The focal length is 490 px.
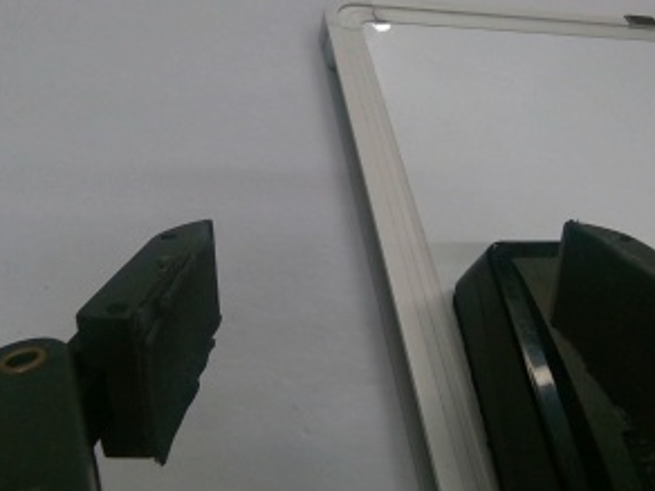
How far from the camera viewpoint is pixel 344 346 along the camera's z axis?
0.471ft

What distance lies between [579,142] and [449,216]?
0.08m

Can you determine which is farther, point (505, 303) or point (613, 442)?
point (505, 303)

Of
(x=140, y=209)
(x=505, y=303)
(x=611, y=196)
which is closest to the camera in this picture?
(x=505, y=303)

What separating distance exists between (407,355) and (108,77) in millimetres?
150

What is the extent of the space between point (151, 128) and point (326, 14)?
96 mm

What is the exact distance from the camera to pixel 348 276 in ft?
0.51

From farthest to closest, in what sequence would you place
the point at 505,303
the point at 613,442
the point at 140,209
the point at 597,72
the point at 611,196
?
the point at 597,72 → the point at 611,196 → the point at 140,209 → the point at 505,303 → the point at 613,442

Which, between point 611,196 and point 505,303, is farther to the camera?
point 611,196

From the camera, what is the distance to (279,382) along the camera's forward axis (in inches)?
5.29

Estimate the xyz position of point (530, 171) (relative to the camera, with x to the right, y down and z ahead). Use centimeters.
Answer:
(8.1, -3.0, 19.2)

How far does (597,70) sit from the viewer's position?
0.24 metres

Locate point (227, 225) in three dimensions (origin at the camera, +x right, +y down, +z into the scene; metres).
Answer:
(-0.033, -0.007, 0.159)

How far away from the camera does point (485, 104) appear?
20.9 centimetres

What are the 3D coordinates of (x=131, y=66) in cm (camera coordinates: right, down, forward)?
(-7.7, -7.0, 19.0)

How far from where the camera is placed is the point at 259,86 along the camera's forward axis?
0.644 feet

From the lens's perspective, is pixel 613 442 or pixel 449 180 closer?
pixel 613 442

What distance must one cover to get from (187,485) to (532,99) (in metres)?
0.20

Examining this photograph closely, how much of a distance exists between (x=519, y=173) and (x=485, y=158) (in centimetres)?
1.5

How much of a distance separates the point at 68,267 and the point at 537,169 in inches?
6.76

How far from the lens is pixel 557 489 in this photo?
10.1 centimetres

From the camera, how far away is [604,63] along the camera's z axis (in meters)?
0.24

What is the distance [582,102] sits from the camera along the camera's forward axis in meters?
0.22
